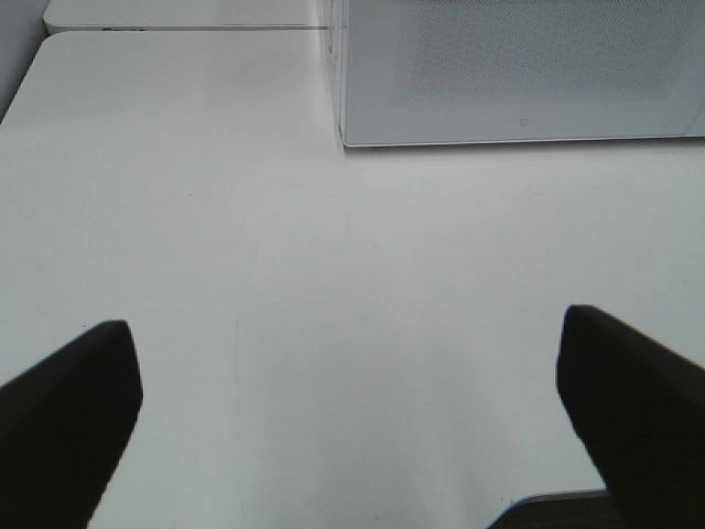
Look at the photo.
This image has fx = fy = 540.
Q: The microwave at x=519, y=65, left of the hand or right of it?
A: right
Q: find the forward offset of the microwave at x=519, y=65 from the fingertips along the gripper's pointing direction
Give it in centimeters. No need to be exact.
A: 39 centimeters
